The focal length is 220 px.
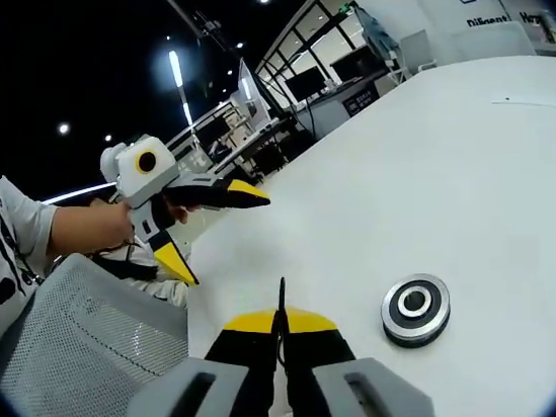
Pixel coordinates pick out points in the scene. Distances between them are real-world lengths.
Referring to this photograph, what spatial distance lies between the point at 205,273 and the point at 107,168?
0.725 feet

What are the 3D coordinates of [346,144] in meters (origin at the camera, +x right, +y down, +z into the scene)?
(0.151, -0.141, 0.439)

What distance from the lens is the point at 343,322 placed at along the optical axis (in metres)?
0.131

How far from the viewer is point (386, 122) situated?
402mm

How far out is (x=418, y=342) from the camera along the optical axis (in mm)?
80

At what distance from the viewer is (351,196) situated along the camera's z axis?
0.850 ft

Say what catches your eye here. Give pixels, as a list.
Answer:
- thin black rubber ring (282, 297)

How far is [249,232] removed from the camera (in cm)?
36.0

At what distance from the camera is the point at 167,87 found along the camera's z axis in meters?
3.022

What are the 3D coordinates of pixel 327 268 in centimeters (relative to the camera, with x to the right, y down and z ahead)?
(4.5, 5.5, 18.7)

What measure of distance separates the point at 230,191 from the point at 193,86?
4250mm

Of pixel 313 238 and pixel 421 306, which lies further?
pixel 313 238

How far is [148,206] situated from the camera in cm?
21.3

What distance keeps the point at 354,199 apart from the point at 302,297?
0.446 ft

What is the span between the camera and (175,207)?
262 millimetres

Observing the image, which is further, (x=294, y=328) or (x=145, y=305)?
(x=145, y=305)

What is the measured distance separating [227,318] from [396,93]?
0.776 meters

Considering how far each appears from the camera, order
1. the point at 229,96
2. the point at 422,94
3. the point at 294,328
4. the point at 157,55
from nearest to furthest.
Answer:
the point at 294,328 < the point at 422,94 < the point at 157,55 < the point at 229,96
